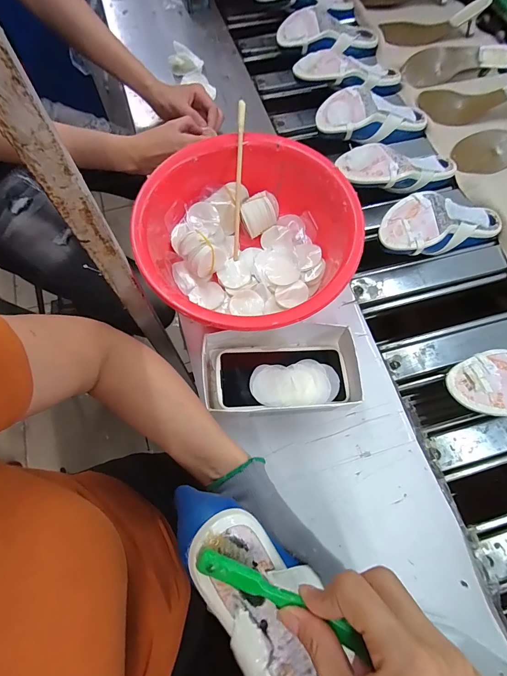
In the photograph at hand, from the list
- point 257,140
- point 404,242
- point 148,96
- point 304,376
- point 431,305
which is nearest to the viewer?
point 304,376

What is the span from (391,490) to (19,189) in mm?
747

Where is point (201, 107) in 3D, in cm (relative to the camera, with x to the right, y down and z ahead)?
(-8.9, -38.6, 60.1)

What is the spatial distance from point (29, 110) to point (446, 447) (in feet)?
1.832

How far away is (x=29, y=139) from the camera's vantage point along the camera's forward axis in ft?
0.805

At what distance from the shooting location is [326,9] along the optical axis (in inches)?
32.70

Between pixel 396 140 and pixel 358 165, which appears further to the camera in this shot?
pixel 396 140

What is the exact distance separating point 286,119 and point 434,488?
0.703m

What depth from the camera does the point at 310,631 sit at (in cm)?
18.4

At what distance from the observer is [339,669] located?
16.5 centimetres

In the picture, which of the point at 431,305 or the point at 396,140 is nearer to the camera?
the point at 396,140

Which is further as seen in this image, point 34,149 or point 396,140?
point 396,140

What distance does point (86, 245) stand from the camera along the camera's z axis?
0.347 meters

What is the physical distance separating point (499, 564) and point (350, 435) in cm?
23.2

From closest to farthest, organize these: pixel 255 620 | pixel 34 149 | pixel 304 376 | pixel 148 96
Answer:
1. pixel 255 620
2. pixel 34 149
3. pixel 304 376
4. pixel 148 96

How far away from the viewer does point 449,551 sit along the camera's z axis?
391 millimetres

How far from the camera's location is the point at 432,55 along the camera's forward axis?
79.3 cm

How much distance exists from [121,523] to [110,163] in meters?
0.491

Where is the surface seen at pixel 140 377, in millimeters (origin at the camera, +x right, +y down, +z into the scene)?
(-108, 39, 329)

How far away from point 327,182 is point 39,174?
1.126ft

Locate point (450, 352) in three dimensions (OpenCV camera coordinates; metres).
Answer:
(0.294, 0.022, 0.523)

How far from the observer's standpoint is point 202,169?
503 mm

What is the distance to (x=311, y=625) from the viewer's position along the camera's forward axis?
18.6 centimetres
